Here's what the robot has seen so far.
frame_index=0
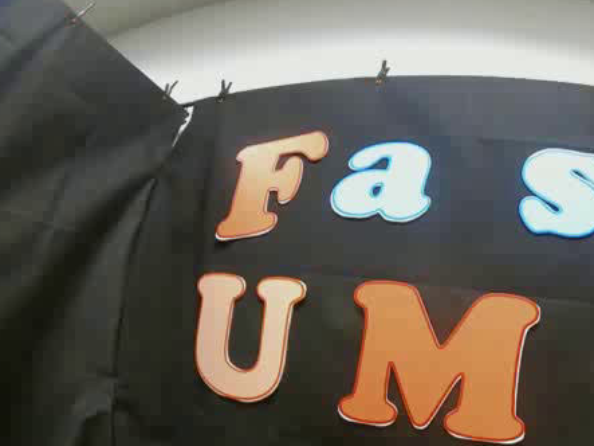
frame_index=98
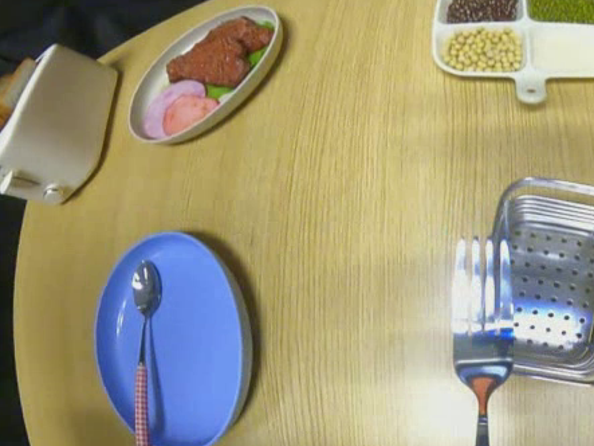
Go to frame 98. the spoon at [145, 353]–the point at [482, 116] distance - 0.381 m
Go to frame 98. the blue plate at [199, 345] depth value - 0.370 m
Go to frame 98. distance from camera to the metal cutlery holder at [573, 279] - 0.232 m
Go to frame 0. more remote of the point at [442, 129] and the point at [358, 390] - the point at [442, 129]
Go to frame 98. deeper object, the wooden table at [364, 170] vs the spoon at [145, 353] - the spoon
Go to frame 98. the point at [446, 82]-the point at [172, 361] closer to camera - the point at [446, 82]
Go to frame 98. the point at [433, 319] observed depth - 0.279 m
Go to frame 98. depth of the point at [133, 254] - 0.417 m
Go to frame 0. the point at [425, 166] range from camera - 0.927 m
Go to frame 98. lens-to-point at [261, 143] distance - 0.405 m
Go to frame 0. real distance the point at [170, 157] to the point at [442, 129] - 0.767 m
